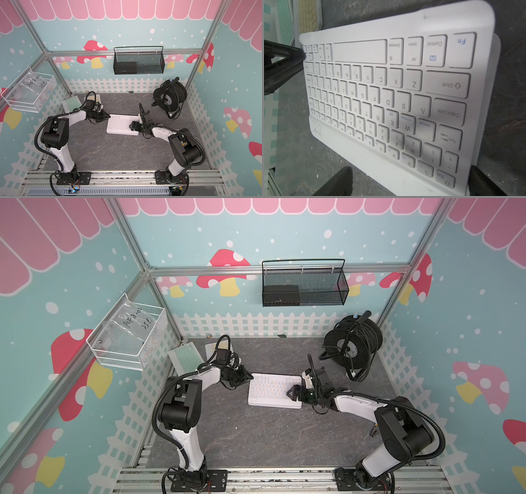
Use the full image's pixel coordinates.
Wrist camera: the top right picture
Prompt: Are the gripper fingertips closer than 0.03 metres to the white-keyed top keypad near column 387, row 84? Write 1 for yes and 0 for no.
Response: 0

